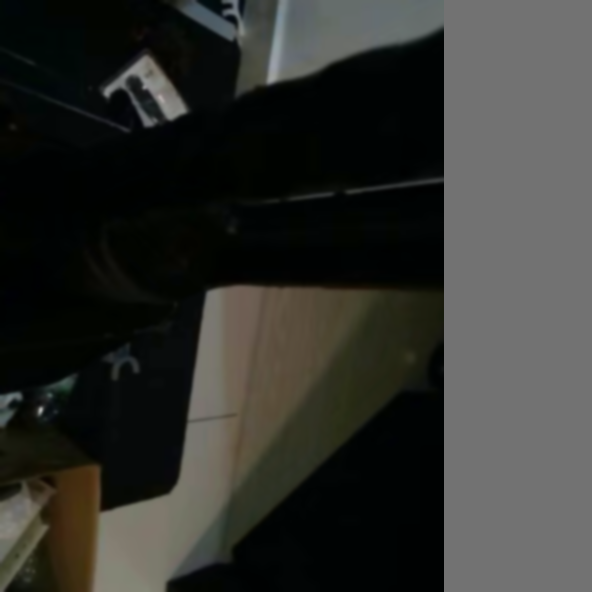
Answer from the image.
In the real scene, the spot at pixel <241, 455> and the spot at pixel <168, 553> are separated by 7.6 inches, point to point.
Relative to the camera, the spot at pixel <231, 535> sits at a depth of 33.1 inches.
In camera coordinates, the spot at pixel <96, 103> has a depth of 24.2 inches.
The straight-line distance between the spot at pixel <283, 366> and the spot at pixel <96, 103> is 21.0 inches.
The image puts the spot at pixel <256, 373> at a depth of 32.9 inches.
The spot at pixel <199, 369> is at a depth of 30.1 inches.
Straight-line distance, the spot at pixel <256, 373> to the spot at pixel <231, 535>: 11.3 inches.
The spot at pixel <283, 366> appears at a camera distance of 34.4 inches.
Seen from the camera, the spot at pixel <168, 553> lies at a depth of 30.1 inches.
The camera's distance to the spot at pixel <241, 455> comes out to 32.9 inches.
